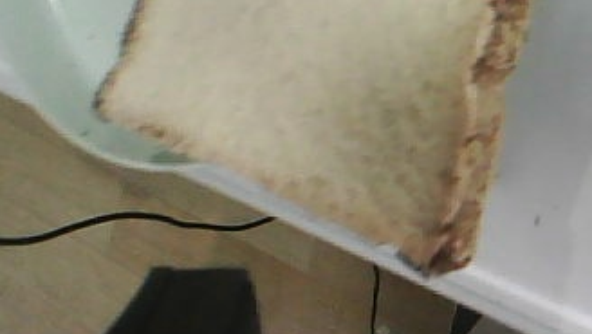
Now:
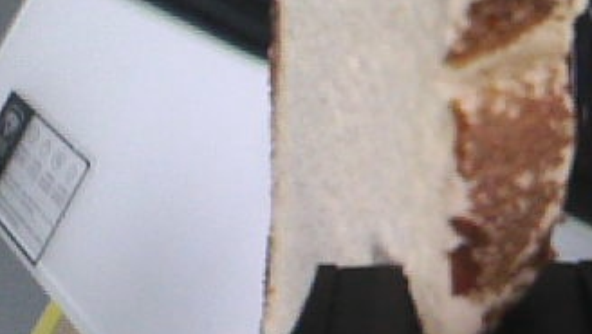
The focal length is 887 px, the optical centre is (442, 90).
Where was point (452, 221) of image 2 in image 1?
moved
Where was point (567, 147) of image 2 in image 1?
moved
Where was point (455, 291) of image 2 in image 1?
moved
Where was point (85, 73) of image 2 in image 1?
out of view
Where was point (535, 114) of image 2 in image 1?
moved
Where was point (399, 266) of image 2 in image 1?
moved
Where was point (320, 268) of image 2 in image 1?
on the gripper
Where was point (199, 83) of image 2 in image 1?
out of view
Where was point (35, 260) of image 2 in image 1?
out of view
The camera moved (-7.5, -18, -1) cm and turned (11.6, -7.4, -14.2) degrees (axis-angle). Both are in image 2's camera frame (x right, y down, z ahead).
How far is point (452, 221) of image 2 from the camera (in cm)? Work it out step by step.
Match in image 1: it moved, so can't triangulate
Depth ≈ 9.3 cm
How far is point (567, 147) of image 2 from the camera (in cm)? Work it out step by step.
Match in image 1: it moved, so can't triangulate
Depth ≈ 9.6 cm
